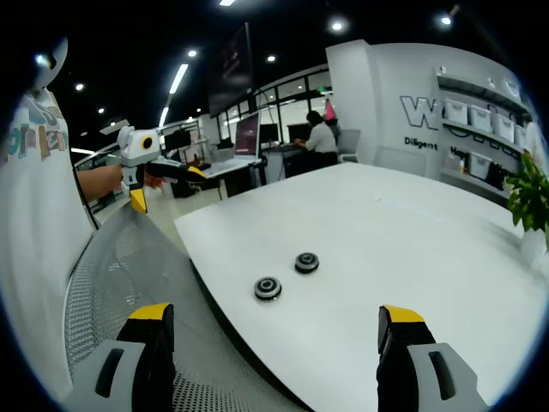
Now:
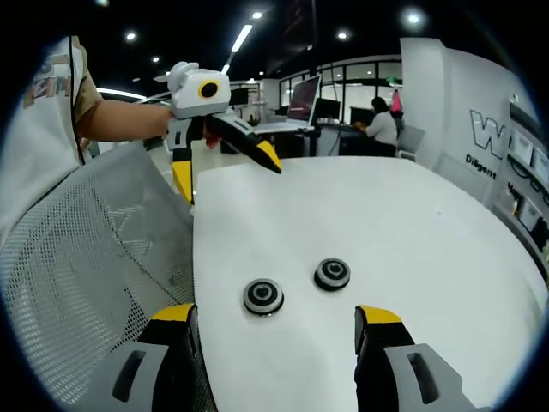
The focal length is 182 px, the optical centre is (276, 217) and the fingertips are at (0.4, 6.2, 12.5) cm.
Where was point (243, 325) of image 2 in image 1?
[261, 310]
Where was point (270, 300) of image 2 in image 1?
[273, 288]
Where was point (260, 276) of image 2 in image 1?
[261, 276]
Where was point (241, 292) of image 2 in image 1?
[252, 288]
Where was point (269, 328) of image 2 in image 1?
[279, 308]
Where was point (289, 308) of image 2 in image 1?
[287, 291]
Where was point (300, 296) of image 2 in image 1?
[290, 282]
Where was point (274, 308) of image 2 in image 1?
[276, 293]
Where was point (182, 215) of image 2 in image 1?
[180, 252]
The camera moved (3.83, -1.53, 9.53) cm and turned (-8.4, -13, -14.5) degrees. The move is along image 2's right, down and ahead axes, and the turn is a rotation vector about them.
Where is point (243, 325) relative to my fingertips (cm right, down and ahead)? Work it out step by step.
Match in image 1: (261, 310)
Lens distortion: too large to triangulate
Estimated depth ≈ 16.4 cm
Right of the camera ≈ -3.5 cm
Down from the camera ≈ 11.4 cm
Offset = (right, down, depth) - fingertips = (-3.5, 11.4, 16.4) - (0.4, 6.2, 12.5) = (-3.9, 5.2, 3.9) cm
Between the fingers? no
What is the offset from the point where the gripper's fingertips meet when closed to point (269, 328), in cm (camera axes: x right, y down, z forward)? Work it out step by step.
Match in image 1: (279, 308)
Lens distortion: too large to triangulate
Estimated depth ≈ 16.3 cm
Right of the camera ≈ -0.7 cm
Down from the camera ≈ 11.5 cm
Offset = (right, down, depth) - fingertips = (-0.7, 11.5, 16.3) - (0.4, 6.2, 12.5) = (-1.1, 5.3, 3.8) cm
Between the fingers? no
